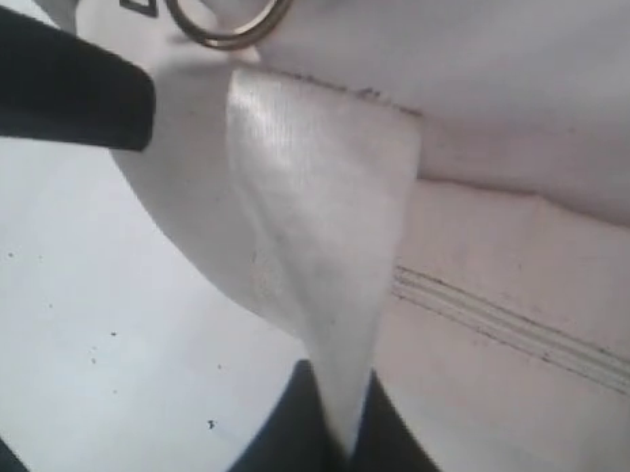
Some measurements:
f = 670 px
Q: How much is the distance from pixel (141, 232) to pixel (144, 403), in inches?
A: 3.0 in
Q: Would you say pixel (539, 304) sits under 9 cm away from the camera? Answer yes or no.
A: no
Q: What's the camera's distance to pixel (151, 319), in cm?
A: 30.2 cm
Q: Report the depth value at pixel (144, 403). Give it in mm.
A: 300 mm
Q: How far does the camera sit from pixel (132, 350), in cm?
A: 30.5 cm
